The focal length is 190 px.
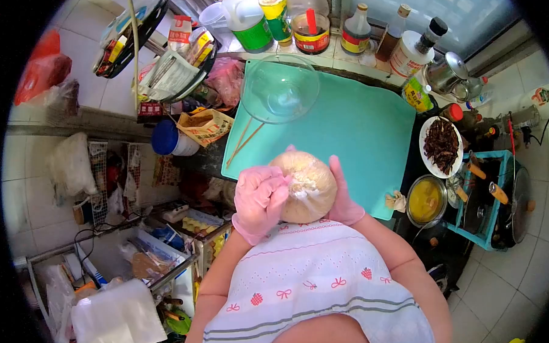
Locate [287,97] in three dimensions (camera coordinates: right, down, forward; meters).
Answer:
(0.046, -0.279, 0.665)

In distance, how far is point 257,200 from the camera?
10.77 inches

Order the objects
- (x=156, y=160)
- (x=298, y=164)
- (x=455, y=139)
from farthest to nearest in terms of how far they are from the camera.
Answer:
(x=156, y=160) > (x=455, y=139) > (x=298, y=164)

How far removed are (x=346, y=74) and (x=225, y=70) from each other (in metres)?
0.445

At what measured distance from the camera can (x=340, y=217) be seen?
336mm

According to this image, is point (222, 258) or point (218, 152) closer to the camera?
point (222, 258)

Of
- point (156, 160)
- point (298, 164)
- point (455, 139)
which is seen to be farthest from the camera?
point (156, 160)

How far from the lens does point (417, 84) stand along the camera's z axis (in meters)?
0.414

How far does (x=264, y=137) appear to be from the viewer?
2.299 feet

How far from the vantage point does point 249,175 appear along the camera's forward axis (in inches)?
11.15

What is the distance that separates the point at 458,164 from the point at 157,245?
4.295ft

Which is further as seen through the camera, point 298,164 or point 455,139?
point 455,139

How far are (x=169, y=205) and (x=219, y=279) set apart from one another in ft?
2.400

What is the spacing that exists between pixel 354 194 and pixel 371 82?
0.429m

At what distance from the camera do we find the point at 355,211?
0.342 meters

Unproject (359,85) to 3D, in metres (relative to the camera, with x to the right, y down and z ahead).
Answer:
(0.310, -0.330, 0.599)

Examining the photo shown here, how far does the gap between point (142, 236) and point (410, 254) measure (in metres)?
1.033

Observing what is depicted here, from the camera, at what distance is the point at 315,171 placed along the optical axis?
0.292 metres

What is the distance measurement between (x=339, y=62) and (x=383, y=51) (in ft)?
0.528

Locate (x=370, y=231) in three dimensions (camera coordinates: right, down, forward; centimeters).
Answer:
(18.8, 11.8, 32.1)

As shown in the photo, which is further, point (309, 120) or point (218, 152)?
point (218, 152)

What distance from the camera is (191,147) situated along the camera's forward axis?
713 millimetres

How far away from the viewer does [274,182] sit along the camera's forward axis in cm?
28.3
